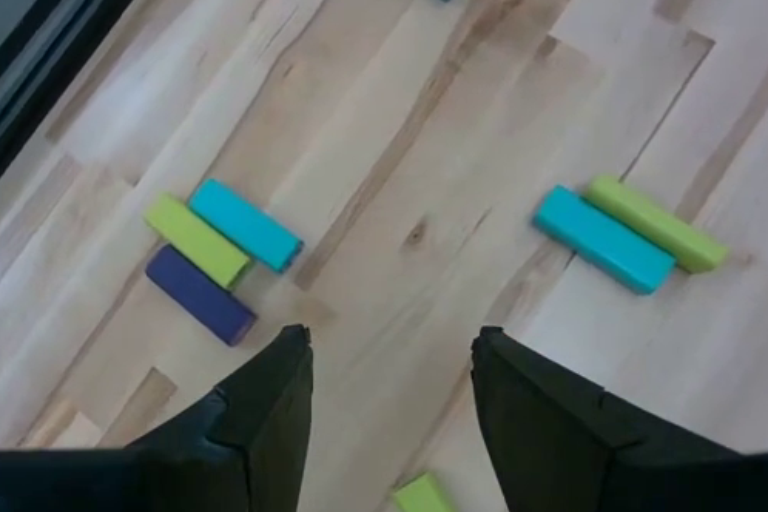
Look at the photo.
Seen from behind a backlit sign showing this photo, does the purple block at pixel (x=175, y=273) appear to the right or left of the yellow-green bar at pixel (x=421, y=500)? right
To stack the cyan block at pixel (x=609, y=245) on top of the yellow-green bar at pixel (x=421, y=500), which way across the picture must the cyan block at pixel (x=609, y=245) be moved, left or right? left
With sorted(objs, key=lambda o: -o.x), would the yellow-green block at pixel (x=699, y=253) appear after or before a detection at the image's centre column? before
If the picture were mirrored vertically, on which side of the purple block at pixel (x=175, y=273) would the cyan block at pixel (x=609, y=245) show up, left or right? right
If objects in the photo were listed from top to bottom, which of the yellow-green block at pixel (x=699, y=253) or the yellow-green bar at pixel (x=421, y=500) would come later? the yellow-green bar
